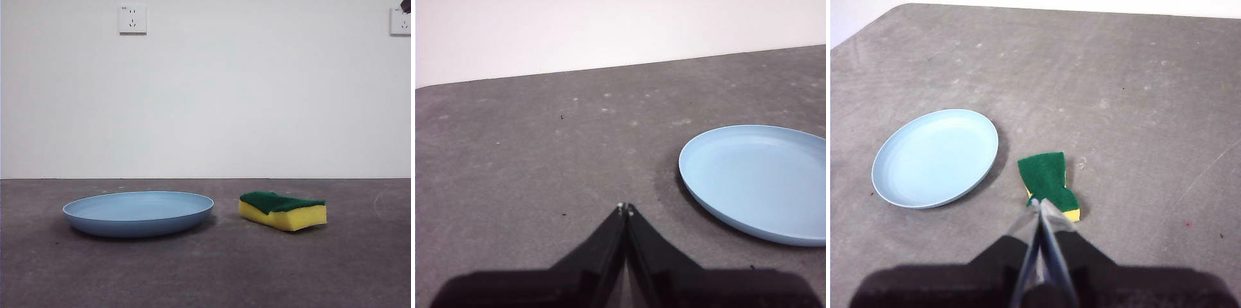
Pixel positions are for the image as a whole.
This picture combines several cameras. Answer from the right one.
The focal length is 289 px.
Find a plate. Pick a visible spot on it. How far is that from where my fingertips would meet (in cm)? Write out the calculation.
Where the fingertips would meet: pixel (1040, 208), depth ~ 13.4 cm
Plate: pixel (936, 157), depth ~ 47.9 cm
Ahead = object depth - fingertip depth = 47.9 - 13.4 = 34.5 cm
Right of the fingertips ~ -17.2 cm
Down from the fingertips ~ -1.9 cm
Total distance = sqrt(ahead**2 + right**2 + down**2) = sqrt(34.5**2 + (-17.2)**2 + (-1.9)**2) = 38.6 cm
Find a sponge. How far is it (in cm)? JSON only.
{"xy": [1048, 180], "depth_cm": 38.5}
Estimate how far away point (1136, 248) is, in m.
0.346
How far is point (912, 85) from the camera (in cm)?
63.1
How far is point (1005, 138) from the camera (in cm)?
49.3
